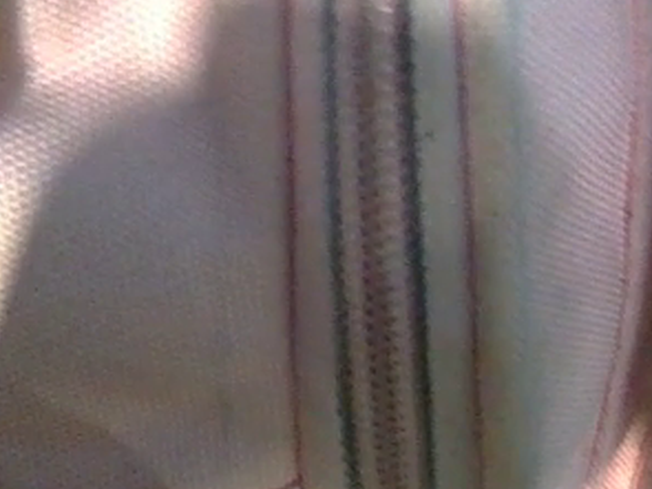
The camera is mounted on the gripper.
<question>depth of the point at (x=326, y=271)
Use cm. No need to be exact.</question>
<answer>8 cm</answer>
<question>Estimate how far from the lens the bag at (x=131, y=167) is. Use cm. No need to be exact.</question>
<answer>8 cm</answer>
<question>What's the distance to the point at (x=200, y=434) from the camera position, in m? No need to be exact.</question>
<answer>0.09 m</answer>
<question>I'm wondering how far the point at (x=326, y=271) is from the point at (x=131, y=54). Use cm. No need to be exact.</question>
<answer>3 cm</answer>
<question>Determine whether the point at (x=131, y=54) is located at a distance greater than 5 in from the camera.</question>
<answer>no</answer>
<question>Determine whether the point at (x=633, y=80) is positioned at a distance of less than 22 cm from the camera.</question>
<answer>yes</answer>
